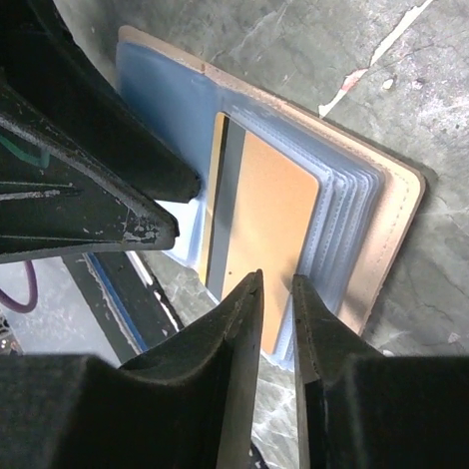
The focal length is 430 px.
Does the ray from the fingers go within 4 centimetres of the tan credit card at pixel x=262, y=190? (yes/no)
yes
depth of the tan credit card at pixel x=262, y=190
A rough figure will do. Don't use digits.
fifteen centimetres
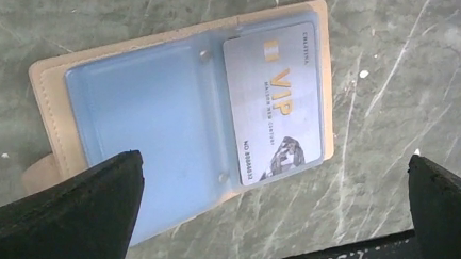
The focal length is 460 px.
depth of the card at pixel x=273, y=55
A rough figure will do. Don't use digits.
twenty-five centimetres
